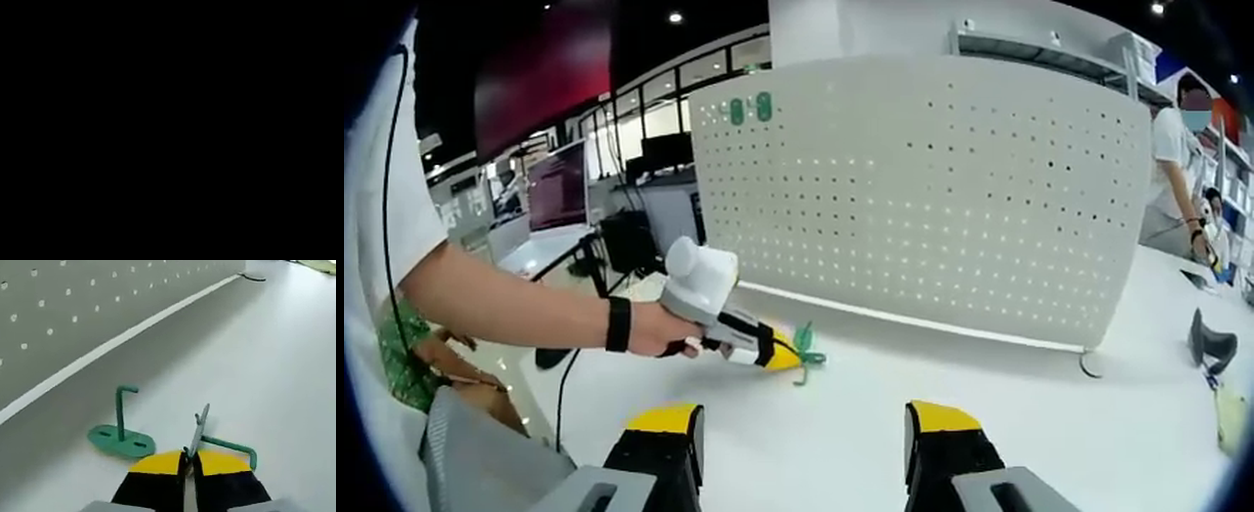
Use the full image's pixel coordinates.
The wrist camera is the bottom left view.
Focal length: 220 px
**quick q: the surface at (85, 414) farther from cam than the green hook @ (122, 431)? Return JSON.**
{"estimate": true}

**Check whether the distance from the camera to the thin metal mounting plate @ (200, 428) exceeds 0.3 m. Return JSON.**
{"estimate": false}

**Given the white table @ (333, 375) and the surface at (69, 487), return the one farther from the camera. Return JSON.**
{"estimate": "white table @ (333, 375)"}

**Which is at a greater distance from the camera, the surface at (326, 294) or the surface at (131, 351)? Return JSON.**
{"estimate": "surface at (326, 294)"}

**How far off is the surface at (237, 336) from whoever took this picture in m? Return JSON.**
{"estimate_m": 0.233}

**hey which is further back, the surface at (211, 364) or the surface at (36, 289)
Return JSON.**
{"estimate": "surface at (211, 364)"}

